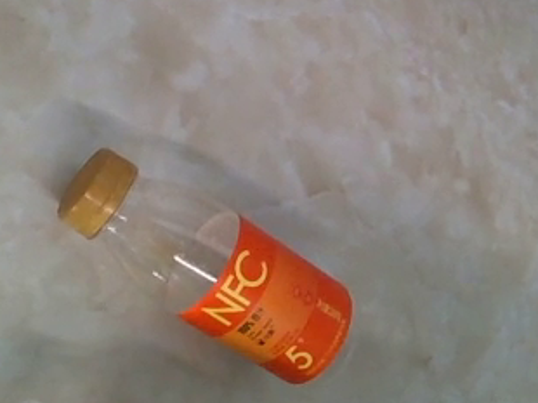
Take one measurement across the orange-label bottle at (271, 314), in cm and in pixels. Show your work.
Actual span ≈ 5.3 cm
Opposite edges: (246, 355), (305, 261)
Span in the image = √((305 - 246)² + (355 - 261)²) = 111 px
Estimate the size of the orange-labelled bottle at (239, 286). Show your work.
Actual span ≈ 15.4 cm
Opposite edges: (74, 176), (339, 352)
Span in the image = √((339 - 74)² + (352 - 176)²) = 318 px
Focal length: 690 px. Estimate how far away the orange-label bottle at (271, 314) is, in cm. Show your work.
Depth = focal length · actual span / span in the image = 690 · 5.3 / 111 = 32.9 cm
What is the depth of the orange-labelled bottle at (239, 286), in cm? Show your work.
Depth = focal length · actual span / span in the image = 690 · 15.4 / 318 = 33.4 cm
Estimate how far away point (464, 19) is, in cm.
55.0
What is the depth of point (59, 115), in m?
0.345
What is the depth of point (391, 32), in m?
0.498
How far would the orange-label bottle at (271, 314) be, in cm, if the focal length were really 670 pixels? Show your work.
Depth = focal length · actual span / span in the image = 670 · 5.3 / 111 = 32.0 cm
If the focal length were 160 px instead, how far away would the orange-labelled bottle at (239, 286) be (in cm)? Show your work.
Depth = focal length · actual span / span in the image = 160 · 15.4 / 318 = 7.7 cm
